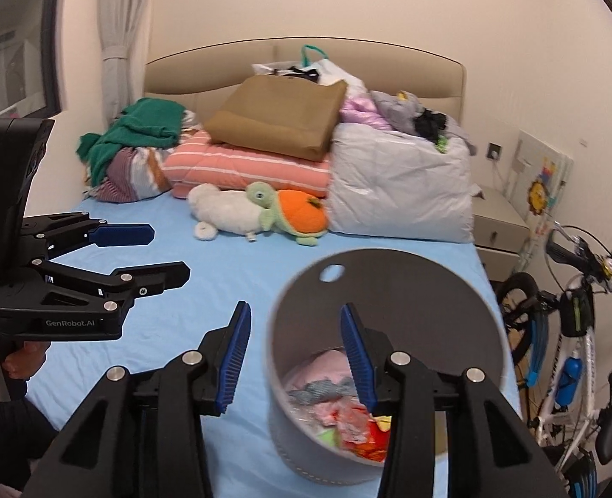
the spot at pixel (226, 212) z-depth: 0.717 m
closer one (the spot at pixel (498, 372), the spot at pixel (477, 284)): the spot at pixel (498, 372)
point-to-point distance the spot at pixel (477, 284)–the spot at pixel (224, 118): 0.941 m
